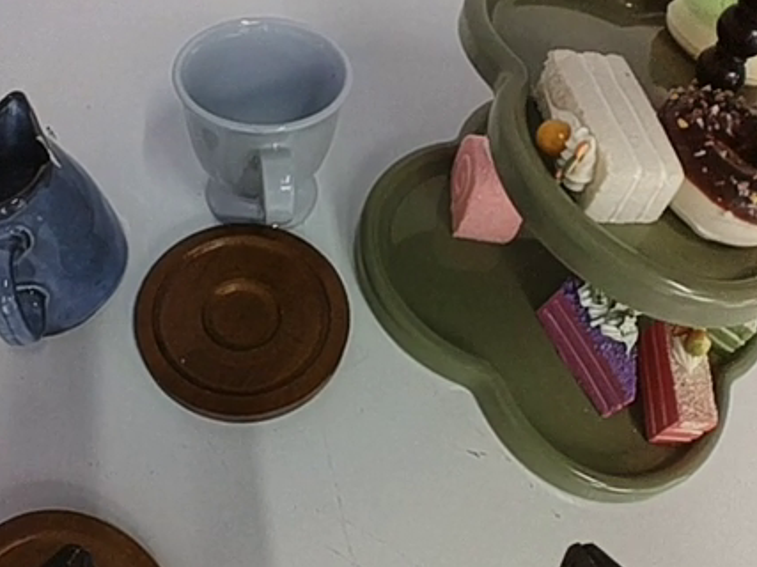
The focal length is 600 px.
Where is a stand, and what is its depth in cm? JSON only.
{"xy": [564, 443], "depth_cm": 28.3}
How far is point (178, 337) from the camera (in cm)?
29.1
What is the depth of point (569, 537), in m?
0.265
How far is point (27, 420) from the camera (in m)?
0.268
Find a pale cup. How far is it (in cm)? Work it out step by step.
Position in the image: (261, 100)
Endpoints: (250, 220), (266, 16)
Size in the image = √((266 - 250)² + (220 - 16)²) = 205 px
True size ≈ 11.3 cm
Distance = focal length × true size / size in the image = 600 × 11.3 / 205 = 33.1 cm
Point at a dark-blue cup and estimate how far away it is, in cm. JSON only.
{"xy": [34, 227], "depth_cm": 24.5}
